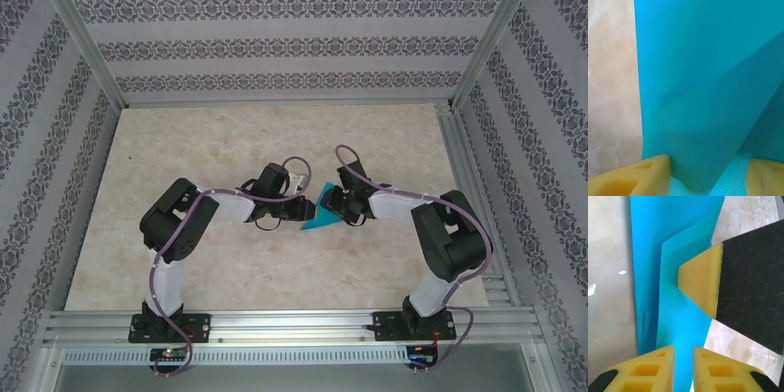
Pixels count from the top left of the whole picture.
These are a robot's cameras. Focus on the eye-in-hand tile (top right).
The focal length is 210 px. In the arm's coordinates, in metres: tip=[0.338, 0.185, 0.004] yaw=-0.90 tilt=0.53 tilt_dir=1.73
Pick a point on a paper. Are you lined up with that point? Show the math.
Paper: at (728, 62)
Where the gripper would land: (713, 165)
Gap right in the image: about 0.007 m
Gap up in the image: about 0.046 m
Image right, in the arm's axes = (cos(yaw), sin(yaw)) = (cos(-0.90), sin(-0.90)) = (0.622, -0.783)
Image up, in the arm's axes = (-sin(yaw), cos(yaw)) = (0.783, 0.622)
Move = gap right * image right + gap up * image up = 0.007 * (0.622, -0.783) + 0.046 * (0.783, 0.622) = (0.040, 0.023) m
Goal = tip + move = (0.338, 0.185) + (0.040, 0.023) = (0.378, 0.208) m
Length of the move = sqrt(0.040^2 + 0.023^2) = 0.046 m
Lined up (within 0.02 m)? 0.046 >= 0.02, so no
